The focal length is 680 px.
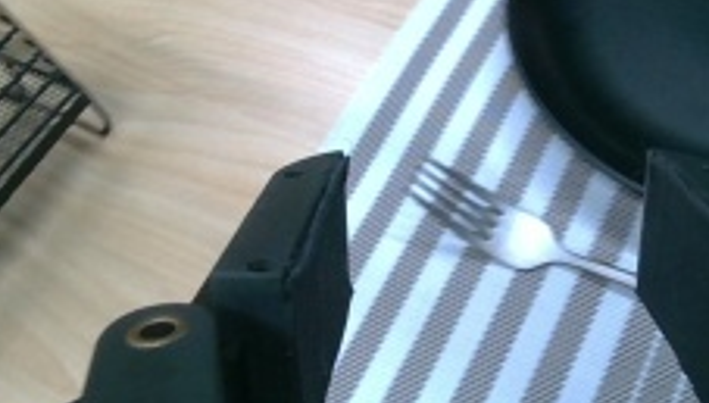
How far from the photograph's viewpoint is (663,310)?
0.092 meters

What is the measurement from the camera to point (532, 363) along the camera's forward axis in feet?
0.802

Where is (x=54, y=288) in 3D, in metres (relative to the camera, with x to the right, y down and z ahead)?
(-0.129, 0.038, 0.318)

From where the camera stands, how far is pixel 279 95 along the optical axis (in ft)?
1.090

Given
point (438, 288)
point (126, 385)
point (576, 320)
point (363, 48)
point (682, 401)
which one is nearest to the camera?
point (126, 385)

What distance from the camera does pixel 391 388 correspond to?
0.839 feet

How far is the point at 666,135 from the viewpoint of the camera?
25.7 centimetres

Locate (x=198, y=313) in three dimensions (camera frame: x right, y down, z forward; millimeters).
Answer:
(-15, 11, 72)

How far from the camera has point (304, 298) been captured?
0.077 meters

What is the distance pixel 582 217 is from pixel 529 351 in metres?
0.057

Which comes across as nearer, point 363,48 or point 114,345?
point 114,345

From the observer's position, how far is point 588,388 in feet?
0.771

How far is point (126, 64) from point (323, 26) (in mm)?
107

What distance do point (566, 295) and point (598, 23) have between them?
0.404 ft

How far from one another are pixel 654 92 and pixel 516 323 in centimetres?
11.1

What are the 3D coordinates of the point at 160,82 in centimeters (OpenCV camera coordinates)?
(-9.7, -6.1, 35.7)

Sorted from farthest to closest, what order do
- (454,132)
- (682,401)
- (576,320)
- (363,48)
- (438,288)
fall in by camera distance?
(363,48) > (454,132) > (438,288) > (576,320) > (682,401)

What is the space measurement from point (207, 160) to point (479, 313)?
0.147m

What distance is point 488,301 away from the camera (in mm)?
259

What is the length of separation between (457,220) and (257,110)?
115mm

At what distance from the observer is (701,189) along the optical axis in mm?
83

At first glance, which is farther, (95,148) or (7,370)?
(95,148)

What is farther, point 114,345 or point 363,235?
point 363,235
